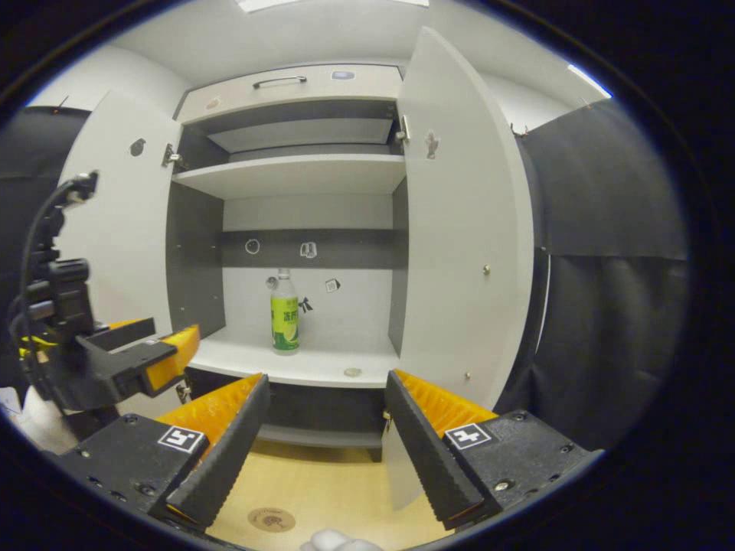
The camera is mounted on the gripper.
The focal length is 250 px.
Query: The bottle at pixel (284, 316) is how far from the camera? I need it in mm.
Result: 516mm
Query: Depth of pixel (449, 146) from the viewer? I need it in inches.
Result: 8.2in
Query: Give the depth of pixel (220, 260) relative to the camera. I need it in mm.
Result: 624mm
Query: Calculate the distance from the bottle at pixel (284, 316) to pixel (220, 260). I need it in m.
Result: 0.309m
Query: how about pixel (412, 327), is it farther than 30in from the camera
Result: nope
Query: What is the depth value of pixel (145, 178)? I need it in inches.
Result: 10.8in
